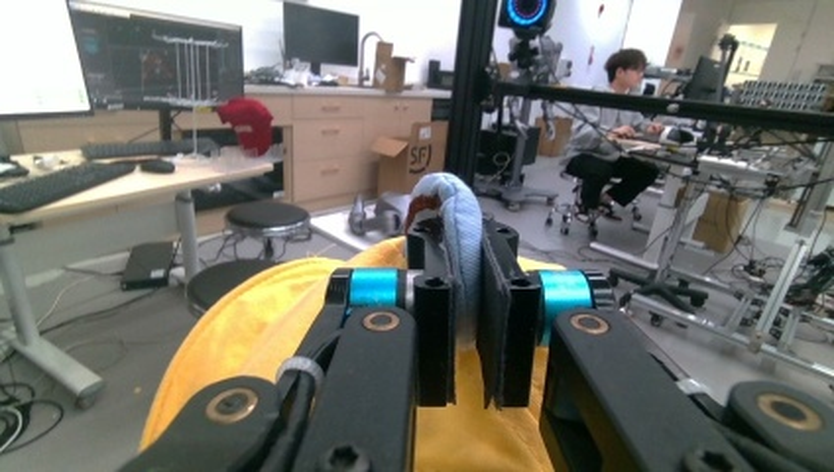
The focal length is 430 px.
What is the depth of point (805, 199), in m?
1.708
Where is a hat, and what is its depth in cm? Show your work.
Location: (244, 113)
Opposite edges: (236, 134), (267, 110)
Apparent span = √((267 − 236)² + (134 − 110)²) = 39 px
Physical span ≈ 14.3 cm
Distance from the camera = focal length × physical span ÷ apparent span = 430 × 14.3 ÷ 39 = 157.7 cm
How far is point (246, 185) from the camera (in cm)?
261.4
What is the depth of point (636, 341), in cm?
7.0
